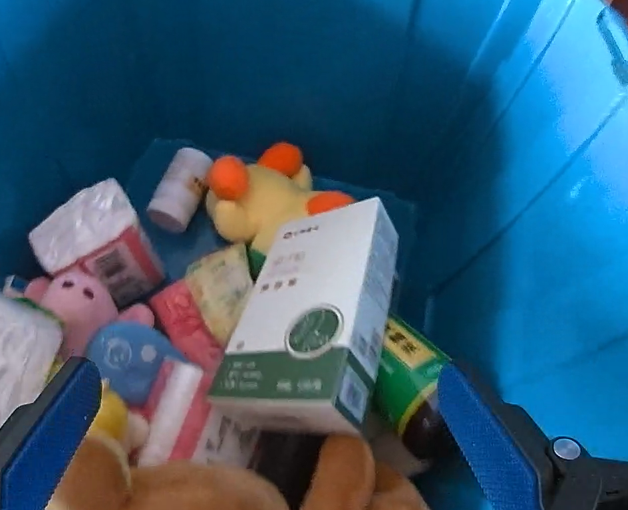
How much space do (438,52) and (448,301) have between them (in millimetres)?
201

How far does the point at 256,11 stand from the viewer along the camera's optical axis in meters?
0.297

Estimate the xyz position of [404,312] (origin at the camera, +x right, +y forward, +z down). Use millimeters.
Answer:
(86, 382, 55)

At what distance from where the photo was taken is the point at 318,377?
19.1 centimetres

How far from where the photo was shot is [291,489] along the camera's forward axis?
0.700 feet

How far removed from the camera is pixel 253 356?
220mm

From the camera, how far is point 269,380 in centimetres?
20.4

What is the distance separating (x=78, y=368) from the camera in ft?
0.303

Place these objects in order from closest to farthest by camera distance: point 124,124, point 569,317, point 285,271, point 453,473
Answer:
point 569,317
point 453,473
point 285,271
point 124,124

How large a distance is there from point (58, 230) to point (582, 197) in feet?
1.140

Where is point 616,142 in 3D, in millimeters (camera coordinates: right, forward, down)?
(147, 152, -51)

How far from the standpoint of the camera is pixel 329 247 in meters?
0.254

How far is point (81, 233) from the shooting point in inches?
10.85

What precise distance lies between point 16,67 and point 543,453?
1.126 ft

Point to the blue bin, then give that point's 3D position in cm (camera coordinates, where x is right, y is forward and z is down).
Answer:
[510,133], at (14.6, 26.8, -8.6)

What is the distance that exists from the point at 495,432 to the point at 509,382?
13.1 centimetres

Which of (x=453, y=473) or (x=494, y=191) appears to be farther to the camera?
(x=494, y=191)

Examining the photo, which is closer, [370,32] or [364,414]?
[364,414]
